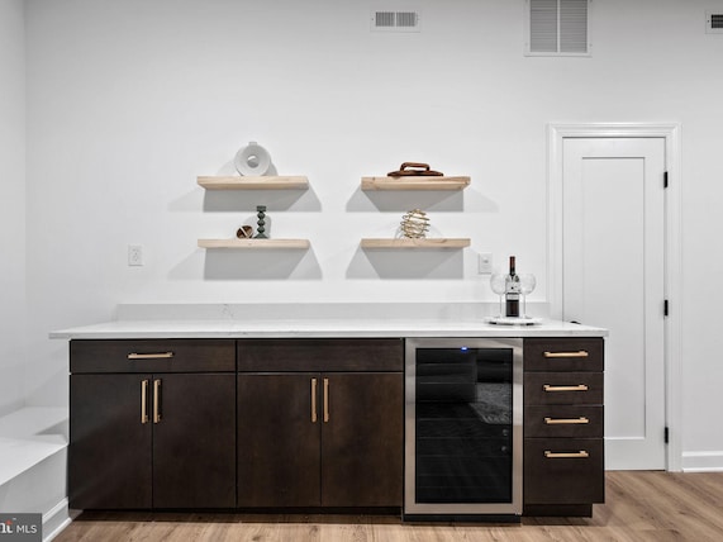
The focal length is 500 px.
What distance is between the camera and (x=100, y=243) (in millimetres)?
2910

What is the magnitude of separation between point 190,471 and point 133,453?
0.27 metres

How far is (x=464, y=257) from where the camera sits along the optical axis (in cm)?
294

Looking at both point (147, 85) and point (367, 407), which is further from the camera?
point (147, 85)

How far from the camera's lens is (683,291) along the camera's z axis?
2949 mm

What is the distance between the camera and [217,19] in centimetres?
292

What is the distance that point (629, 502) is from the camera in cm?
252

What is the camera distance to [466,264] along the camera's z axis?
2.94m

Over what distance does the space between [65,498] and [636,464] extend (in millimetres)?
3052

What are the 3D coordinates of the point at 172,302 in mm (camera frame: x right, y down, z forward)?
(-1107, 182, 2906)

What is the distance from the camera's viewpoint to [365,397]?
230 centimetres

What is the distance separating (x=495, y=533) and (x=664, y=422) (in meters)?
1.41

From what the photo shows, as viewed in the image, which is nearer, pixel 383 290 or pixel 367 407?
pixel 367 407

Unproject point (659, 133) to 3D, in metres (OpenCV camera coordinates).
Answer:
(1.77, -0.82, 2.95)

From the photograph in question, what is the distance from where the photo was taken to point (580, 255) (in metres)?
2.95

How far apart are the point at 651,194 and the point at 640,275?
1.60ft

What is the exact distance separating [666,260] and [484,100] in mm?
1437

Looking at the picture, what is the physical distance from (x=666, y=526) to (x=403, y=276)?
68.7 inches

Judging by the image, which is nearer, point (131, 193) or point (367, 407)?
point (367, 407)

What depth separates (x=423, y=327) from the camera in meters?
2.39

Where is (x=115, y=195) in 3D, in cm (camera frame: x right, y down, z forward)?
(-144, -44, 291)
